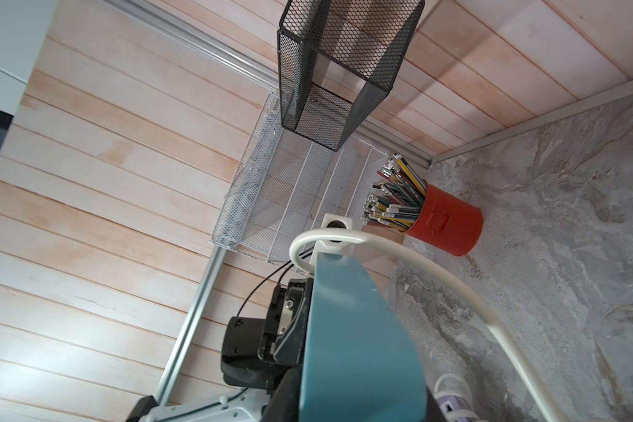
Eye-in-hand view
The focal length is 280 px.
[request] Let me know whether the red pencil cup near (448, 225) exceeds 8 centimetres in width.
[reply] Yes
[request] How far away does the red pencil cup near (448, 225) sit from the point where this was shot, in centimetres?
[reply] 47.2 centimetres
